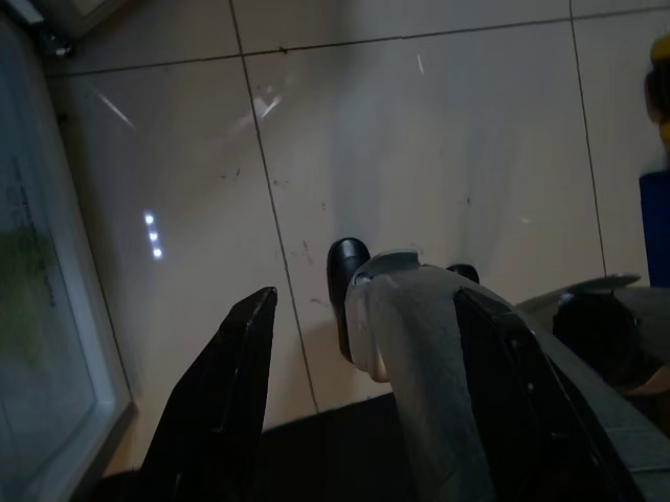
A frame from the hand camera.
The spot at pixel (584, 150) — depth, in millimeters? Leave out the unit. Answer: 678
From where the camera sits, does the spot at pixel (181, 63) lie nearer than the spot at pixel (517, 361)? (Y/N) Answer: N
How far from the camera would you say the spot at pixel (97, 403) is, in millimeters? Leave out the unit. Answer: 512
